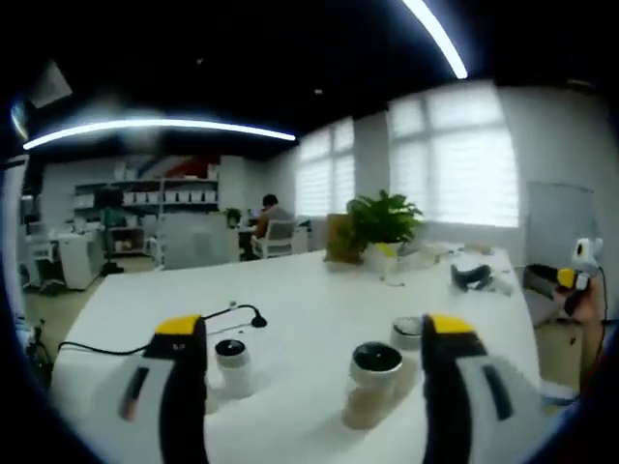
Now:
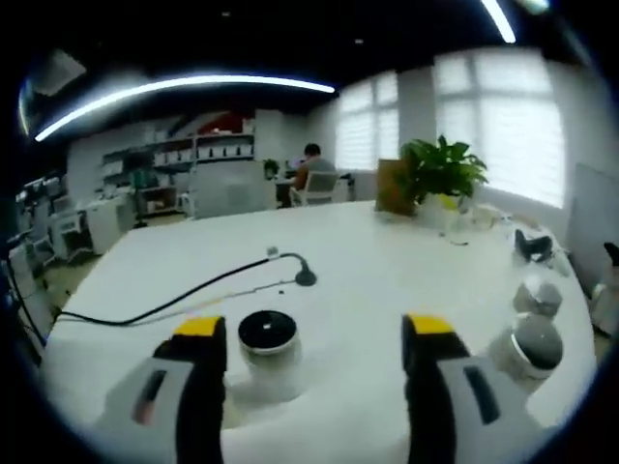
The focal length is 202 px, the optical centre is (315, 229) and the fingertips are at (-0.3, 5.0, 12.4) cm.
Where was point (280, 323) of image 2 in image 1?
[238, 345]
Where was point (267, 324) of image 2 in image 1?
[230, 345]
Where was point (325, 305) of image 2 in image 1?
[273, 340]
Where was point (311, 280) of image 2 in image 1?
[263, 324]
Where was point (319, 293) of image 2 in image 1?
[269, 332]
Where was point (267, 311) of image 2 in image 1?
[230, 340]
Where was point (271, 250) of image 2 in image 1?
[232, 303]
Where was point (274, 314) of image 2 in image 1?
[234, 341]
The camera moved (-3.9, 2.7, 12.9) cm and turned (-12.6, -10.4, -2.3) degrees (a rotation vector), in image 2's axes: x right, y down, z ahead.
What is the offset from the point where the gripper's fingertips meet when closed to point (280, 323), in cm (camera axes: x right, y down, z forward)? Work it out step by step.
Same point in image 1: (238, 345)
Lens distortion: too large to triangulate
Depth by eye ≈ 13.3 cm
Right of the camera ≈ -2.5 cm
Down from the camera ≈ 6.8 cm
From the fingertips = (right, down, depth) − fingertips = (-2.5, 6.8, 13.3) − (-0.3, 5.0, 12.4) = (-2.2, 1.8, 0.9) cm
Would closing now pinch that exact spot? maybe
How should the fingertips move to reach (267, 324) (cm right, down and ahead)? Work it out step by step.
Same point in image 1: (230, 345)
Lens distortion: too large to triangulate
Depth by eye ≈ 13.1 cm
Right of the camera ≈ -3.4 cm
Down from the camera ≈ 6.8 cm
From the fingertips = (right, down, depth) − fingertips = (-3.4, 6.8, 13.1) − (-0.3, 5.0, 12.4) = (-3.1, 1.8, 0.7) cm
Would closing now pinch that exact spot? maybe
